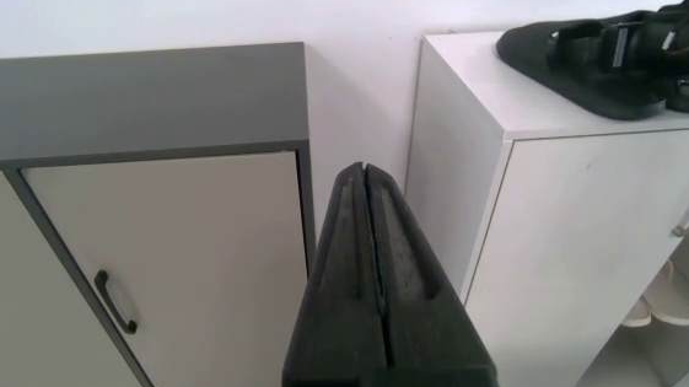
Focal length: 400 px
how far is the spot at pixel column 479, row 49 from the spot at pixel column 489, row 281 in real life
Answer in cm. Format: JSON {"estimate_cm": 32.9}
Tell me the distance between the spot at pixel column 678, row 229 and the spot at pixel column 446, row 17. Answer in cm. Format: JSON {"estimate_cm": 42.7}
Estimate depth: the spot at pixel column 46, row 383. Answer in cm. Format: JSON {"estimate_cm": 60.5}
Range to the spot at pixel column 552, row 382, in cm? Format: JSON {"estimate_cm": 78.9}
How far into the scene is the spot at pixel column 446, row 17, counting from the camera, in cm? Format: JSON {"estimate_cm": 62.0}
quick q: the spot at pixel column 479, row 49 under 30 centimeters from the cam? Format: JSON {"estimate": false}
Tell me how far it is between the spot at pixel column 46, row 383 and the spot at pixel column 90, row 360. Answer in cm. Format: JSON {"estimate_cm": 10.1}
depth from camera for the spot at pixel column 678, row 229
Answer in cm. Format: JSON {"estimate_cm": 53.0}
